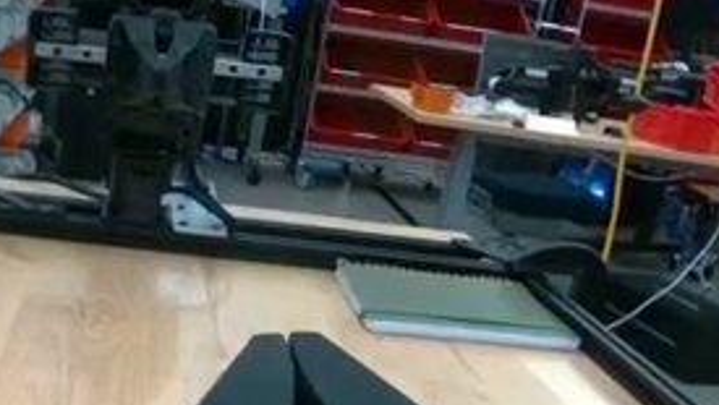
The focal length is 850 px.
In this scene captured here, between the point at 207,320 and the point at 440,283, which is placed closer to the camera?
the point at 207,320

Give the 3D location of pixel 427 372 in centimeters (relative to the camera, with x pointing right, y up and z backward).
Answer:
(4.4, -11.7, -59.9)

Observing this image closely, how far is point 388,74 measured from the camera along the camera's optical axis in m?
4.40

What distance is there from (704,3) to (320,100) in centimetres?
175.0

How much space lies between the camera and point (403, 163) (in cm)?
458.9

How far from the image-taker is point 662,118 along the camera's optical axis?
9.096 ft

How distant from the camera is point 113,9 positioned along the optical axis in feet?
1.88

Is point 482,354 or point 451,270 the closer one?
point 482,354

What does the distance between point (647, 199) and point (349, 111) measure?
1.47 m

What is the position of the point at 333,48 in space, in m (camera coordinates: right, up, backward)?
(-0.151, 0.777, -4.348)

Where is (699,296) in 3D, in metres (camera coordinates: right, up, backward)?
(1.153, -0.330, -3.196)

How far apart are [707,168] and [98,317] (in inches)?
96.99

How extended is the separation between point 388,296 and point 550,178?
9.304 ft

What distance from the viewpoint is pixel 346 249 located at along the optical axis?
79.4 cm

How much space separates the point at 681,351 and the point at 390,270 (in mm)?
2417

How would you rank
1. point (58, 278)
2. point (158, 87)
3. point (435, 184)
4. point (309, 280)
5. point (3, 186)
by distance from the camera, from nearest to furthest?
1. point (158, 87)
2. point (58, 278)
3. point (309, 280)
4. point (3, 186)
5. point (435, 184)

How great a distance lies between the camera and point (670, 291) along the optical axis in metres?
3.15

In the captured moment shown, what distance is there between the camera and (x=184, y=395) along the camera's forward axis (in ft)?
1.61

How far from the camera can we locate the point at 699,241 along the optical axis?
3856 mm

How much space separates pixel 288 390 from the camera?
8.6cm

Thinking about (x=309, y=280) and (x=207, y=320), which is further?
(x=309, y=280)

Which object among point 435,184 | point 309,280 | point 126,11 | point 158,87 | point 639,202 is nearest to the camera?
point 158,87

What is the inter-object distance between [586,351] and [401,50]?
379.1 cm
